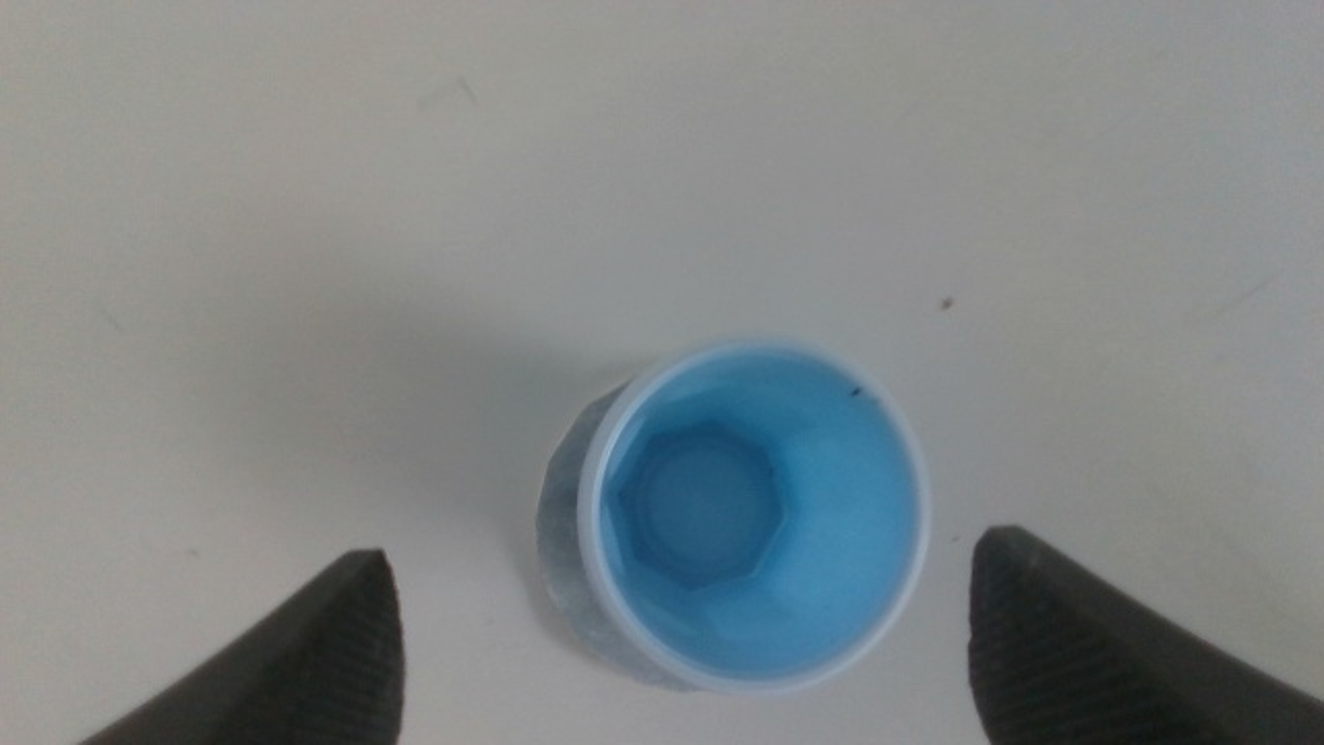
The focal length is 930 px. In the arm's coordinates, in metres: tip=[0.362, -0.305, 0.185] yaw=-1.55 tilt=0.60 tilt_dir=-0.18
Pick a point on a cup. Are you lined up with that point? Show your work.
Cup: pixel (733, 505)
Going straight down, the gripper lands at: (626, 586)
Gap right in the image ≈ 0.030 m
Gap up in the image ≈ 0.019 m
Image right, in the arm's axes = (cos(yaw), sin(yaw)) = (cos(-1.55), sin(-1.55)) = (0.021, -1.000)
Image up, in the arm's axes = (-sin(yaw), cos(yaw)) = (1.000, 0.021)
Move = gap right × image right + gap up × image up = 0.030 × (0.021, -1.000) + 0.019 × (1.000, 0.021) = (0.020, -0.030) m
Target = tip + move = (0.362, -0.305) + (0.020, -0.030) = (0.382, -0.335) m
Length of the move = √(0.020² + (-0.030)²) = 0.036 m
Lined up (within 0.02 m)? 0.036 ≥ 0.02, so no
